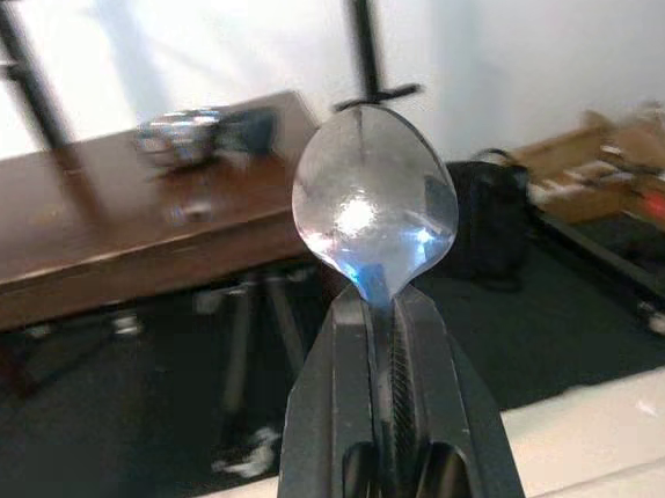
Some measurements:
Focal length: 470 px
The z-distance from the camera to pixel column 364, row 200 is 4 inches.
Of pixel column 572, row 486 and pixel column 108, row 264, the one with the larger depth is pixel column 572, row 486.
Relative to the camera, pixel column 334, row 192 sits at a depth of 5 inches.
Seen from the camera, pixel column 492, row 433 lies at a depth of 3 inches.
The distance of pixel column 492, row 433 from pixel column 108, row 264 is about 22 inches.
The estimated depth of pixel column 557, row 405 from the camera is 37 inches.
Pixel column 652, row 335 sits 41 inches from the camera.
